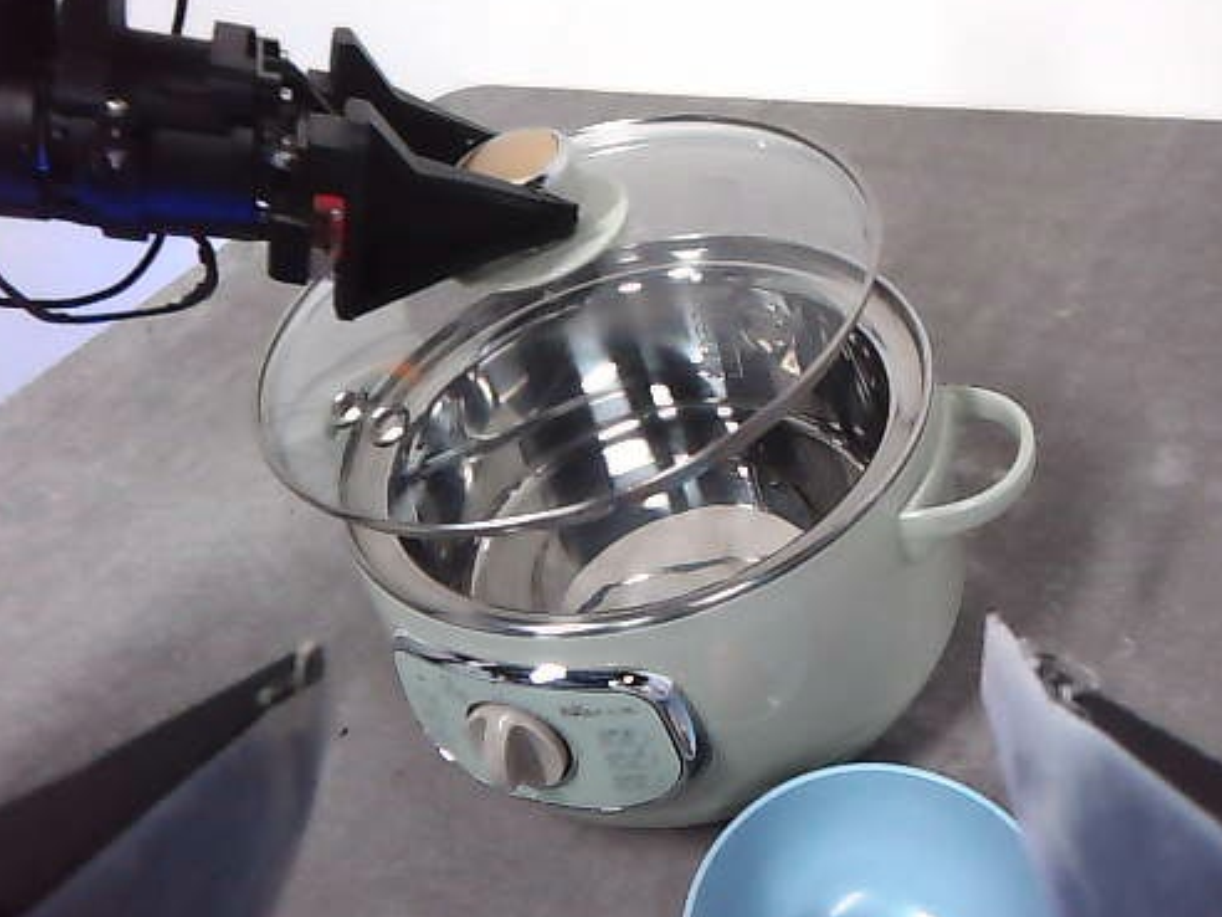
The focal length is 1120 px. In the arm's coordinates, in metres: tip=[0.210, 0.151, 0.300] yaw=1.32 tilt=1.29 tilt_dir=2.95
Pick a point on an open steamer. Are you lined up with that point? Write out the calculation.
Open steamer: pixel (823, 639)
Where the gripper would land if it went straight down: below the image
Gap right in the image ≈ 0.021 m
Gap up in the image ≈ 0.172 m
Image right, in the arm's axes = (cos(yaw), sin(yaw)) = (cos(1.32), sin(1.32)) = (0.248, 0.969)
Image up, in the arm's axes = (-sin(yaw), cos(yaw)) = (-0.969, 0.248)
Move = gap right × image right + gap up × image up = 0.021 × (0.248, 0.969) + 0.172 × (-0.969, 0.248) = (-0.161, 0.063) m
Goal = tip + move = (0.210, 0.151) + (-0.161, 0.063) = (0.049, 0.214) m
Distance to move = √((-0.161)² + 0.063²) = 0.173 m
Lined up (within 0.02 m)? 0.173 ≥ 0.02, so no
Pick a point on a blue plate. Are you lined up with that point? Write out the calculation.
Blue plate: pixel (972, 885)
Where the gripper would land if it went straight down: below the image
Gap right in the image ≈ 0.059 m
Gap up in the image ≈ 0.123 m
Image right, in the arm's axes = (cos(yaw), sin(yaw)) = (cos(1.32), sin(1.32)) = (0.248, 0.969)
Image up, in the arm's axes = (-sin(yaw), cos(yaw)) = (-0.969, 0.248)
Move = gap right × image right + gap up × image up = 0.059 × (0.248, 0.969) + 0.123 × (-0.969, 0.248) = (-0.105, 0.088) m
Goal = tip + move = (0.210, 0.151) + (-0.105, 0.088) = (0.105, 0.239) m
Distance to move = √((-0.105)² + 0.088²) = 0.137 m
Lined up (within 0.02 m)? 0.137 ≥ 0.02, so no
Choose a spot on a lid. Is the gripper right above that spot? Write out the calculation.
Lid: pixel (602, 314)
Where the gripper would land if it went straight down: below the image
Gap right in the image ≈ -0.058 m
Gap up in the image ≈ 0.355 m
Image right, in the arm's axes = (cos(yaw), sin(yaw)) = (cos(1.32), sin(1.32)) = (0.248, 0.969)
Image up, in the arm's axes = (-sin(yaw), cos(yaw)) = (-0.969, 0.248)
Move = gap right × image right + gap up × image up = -0.058 × (0.248, 0.969) + 0.355 × (-0.969, 0.248) = (-0.358, 0.032) m
Goal = tip + move = (0.210, 0.151) + (-0.358, 0.032) = (-0.148, 0.183) m
Distance to move = √((-0.358)² + 0.032²) = 0.359 m
Lined up (within 0.02 m)? 0.359 ≥ 0.02, so no
